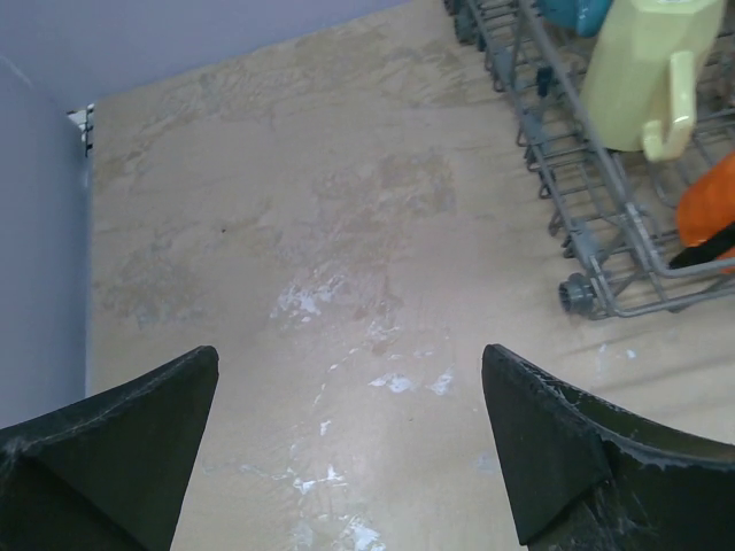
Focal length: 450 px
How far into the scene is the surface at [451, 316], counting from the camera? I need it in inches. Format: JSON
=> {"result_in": 15.7}
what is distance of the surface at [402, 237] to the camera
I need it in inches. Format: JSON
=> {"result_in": 17.1}
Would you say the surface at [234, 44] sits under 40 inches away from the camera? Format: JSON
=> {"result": true}
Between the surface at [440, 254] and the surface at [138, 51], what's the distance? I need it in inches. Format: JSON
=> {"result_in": 17.4}
